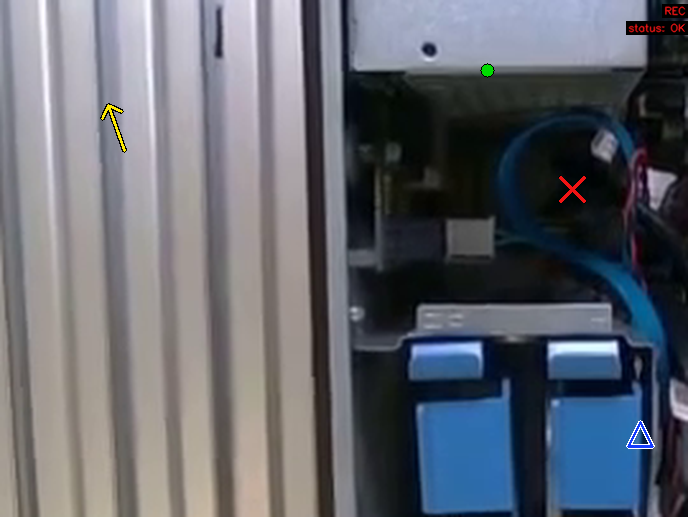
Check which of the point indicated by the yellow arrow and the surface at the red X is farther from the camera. point indicated by the yellow arrow
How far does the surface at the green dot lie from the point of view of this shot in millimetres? 214
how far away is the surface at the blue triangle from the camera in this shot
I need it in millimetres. 220
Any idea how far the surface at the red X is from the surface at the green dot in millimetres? 93
